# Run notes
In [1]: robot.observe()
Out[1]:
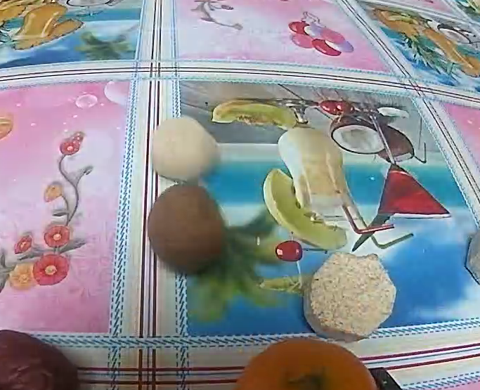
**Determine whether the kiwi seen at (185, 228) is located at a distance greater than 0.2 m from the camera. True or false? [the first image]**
false

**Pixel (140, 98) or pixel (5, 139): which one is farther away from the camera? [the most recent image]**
pixel (140, 98)

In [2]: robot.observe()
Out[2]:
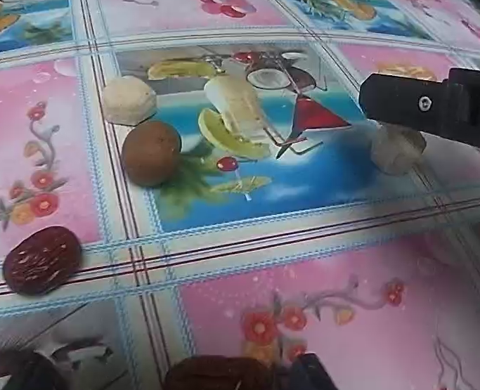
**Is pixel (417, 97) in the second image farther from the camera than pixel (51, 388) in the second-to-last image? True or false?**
true

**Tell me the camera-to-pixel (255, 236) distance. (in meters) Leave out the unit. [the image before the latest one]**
0.146

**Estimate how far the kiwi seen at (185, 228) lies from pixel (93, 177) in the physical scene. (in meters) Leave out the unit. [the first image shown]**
0.054

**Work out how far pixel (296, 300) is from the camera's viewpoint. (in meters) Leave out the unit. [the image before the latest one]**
0.131

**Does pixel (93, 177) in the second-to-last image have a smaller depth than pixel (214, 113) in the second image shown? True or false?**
true

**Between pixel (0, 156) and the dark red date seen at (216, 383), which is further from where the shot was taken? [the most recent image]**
pixel (0, 156)

